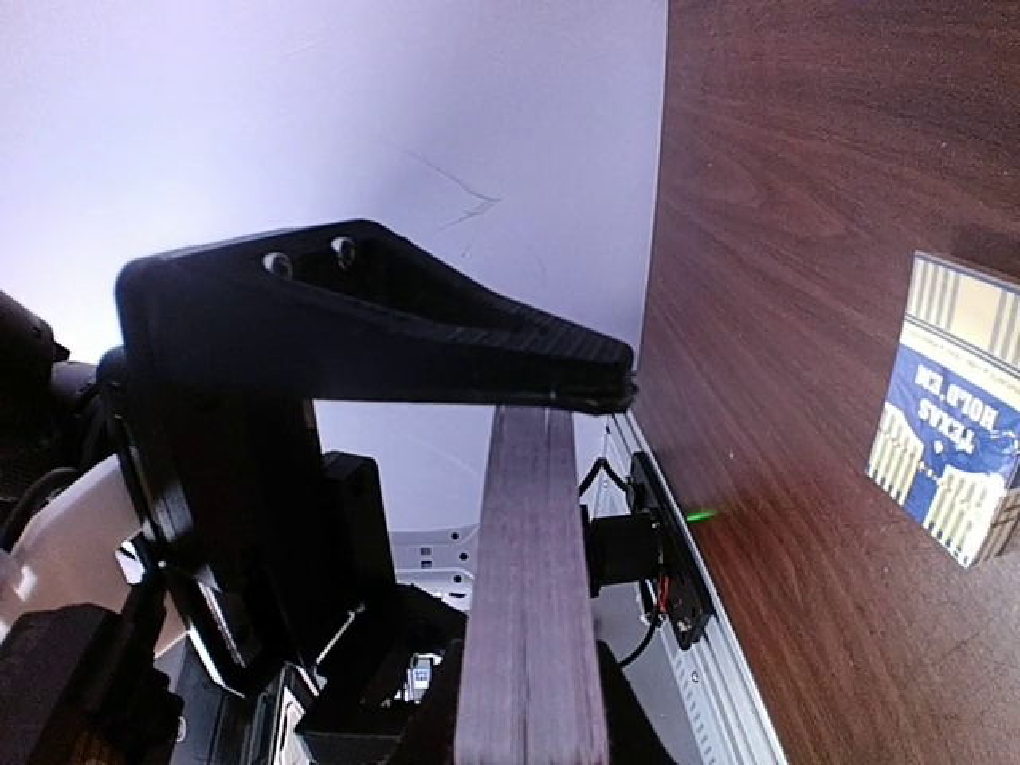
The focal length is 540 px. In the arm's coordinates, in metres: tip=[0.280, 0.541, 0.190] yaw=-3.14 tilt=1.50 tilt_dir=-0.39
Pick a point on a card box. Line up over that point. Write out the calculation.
Card box: pixel (957, 432)
Going straight down, the gripper lands: right of the image
Offset right in the image: about -0.035 m
Offset up in the image: about 0.033 m
Image right, in the arm's axes = (cos(yaw), sin(yaw)) = (cos(-3.14), sin(-3.14)) = (-1.000, -0.002)
Image up, in the arm's axes = (-sin(yaw), cos(yaw)) = (0.002, -1.000)
Move = offset right * image right + offset up * image up = -0.035 * (-1.000, -0.002) + 0.033 * (0.002, -1.000) = (0.035, -0.033) m
New position = tip + move = (0.280, 0.541) + (0.035, -0.033) = (0.315, 0.508) m
Distance to move = sqrt(0.035^2 + (-0.033)^2) = 0.048 m
Lined up before the move (within 0.02 m)? 0.048 >= 0.02, so no
